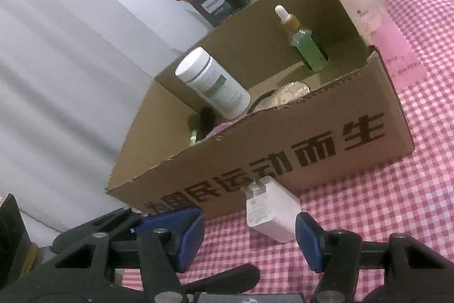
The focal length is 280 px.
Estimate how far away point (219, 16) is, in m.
1.107
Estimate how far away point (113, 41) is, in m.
1.331
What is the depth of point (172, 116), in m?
0.435
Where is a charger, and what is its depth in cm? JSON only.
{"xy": [271, 209], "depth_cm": 22.7}
